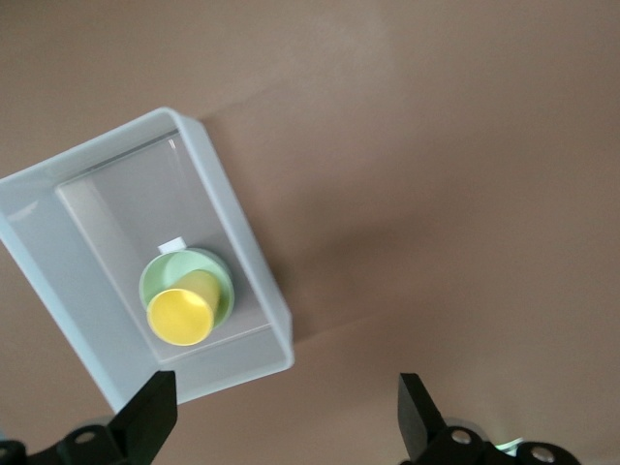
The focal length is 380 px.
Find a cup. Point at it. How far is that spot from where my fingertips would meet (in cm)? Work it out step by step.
Where the fingertips would meet: pixel (289, 378), depth ≈ 16.4 cm
Cup: pixel (181, 309), depth ≈ 45.7 cm
Forward = object depth - fingertip depth = 45.7 - 16.4 = 29.3 cm
Right of the fingertips ≈ -15.0 cm
Down from the fingertips ≈ 2.7 cm
Total distance = √(forward² + right² + down²) = √(29.3² + (-15.0)² + 2.7²) = 33.0 cm
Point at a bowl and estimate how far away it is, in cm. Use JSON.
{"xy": [218, 277], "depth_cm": 52.5}
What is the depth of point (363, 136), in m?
0.473
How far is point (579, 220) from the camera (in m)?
0.500
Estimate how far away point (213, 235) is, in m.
0.518
